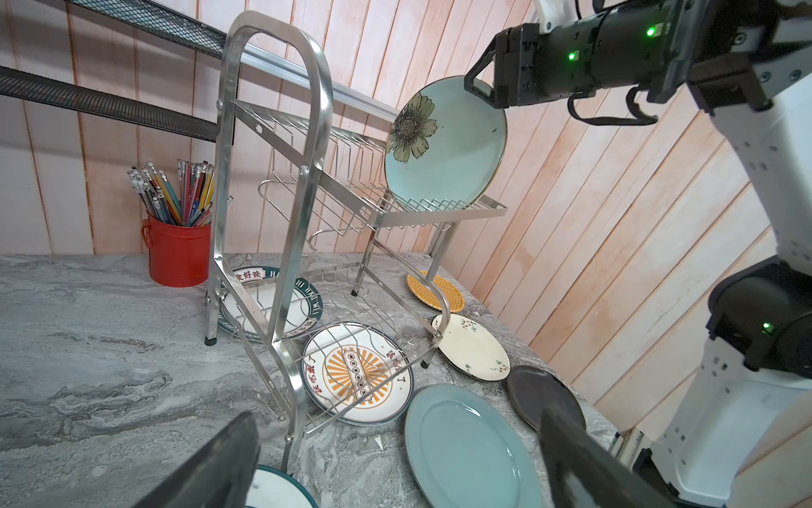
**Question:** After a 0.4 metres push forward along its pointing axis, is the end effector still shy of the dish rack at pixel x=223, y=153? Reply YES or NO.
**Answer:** NO.

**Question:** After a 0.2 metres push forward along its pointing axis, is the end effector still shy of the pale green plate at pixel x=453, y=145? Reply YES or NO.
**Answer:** YES.

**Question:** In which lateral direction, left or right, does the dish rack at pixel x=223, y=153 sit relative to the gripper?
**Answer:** Left.

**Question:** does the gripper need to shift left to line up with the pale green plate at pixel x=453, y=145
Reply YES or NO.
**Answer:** NO.

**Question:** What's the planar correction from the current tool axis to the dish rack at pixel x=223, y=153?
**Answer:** 0.193 metres left / 0.046 metres up.

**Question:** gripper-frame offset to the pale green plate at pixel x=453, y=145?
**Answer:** 0.094 metres right / 0.040 metres up / 0.418 metres forward.

